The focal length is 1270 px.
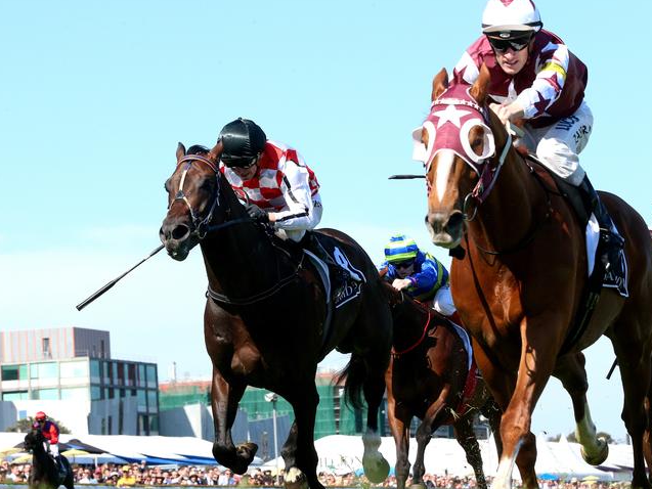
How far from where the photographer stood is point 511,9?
26.4 feet

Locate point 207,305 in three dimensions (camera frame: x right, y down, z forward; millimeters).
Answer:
(-931, 478, 9994)

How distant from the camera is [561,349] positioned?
26.1 ft

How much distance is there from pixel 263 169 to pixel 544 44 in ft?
10.0

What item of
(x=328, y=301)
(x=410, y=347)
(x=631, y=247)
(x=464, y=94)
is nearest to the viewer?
(x=464, y=94)

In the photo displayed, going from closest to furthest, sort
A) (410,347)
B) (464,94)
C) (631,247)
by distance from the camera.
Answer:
(464,94) < (631,247) < (410,347)

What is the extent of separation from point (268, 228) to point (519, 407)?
12.6 ft

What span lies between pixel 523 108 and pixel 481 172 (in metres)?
0.96

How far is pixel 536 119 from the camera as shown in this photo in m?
8.55

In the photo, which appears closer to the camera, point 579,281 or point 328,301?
point 579,281

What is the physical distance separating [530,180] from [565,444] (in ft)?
154

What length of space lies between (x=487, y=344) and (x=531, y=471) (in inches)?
34.2

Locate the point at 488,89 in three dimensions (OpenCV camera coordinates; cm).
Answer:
(100, -95, 783)

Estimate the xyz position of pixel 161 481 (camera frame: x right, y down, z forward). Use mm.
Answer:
(-4361, 6271, 33734)

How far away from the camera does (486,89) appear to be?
7.10 meters

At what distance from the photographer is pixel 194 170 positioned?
939 centimetres

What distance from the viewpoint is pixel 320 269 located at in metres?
10.7

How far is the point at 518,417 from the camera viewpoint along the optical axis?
6.77m

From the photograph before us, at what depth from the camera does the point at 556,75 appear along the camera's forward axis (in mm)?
7950

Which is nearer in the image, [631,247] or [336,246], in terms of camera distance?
[631,247]

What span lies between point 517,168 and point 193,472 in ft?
107

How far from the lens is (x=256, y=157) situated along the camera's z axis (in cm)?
1027

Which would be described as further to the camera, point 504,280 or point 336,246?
point 336,246
